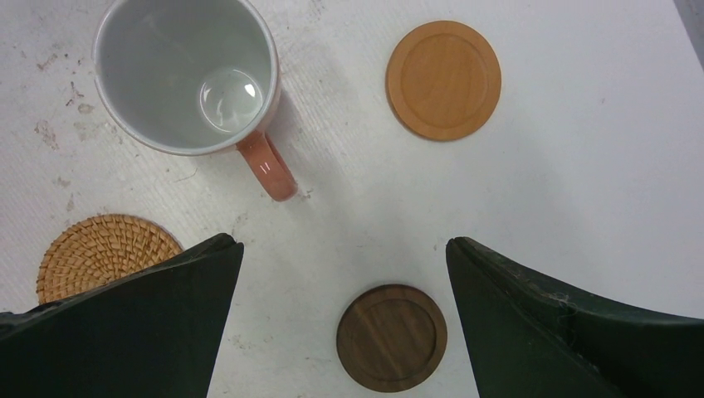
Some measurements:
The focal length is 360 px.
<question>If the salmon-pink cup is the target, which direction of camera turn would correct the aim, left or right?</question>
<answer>Left.</answer>
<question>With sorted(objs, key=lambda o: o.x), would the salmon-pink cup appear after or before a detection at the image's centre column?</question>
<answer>Before.</answer>
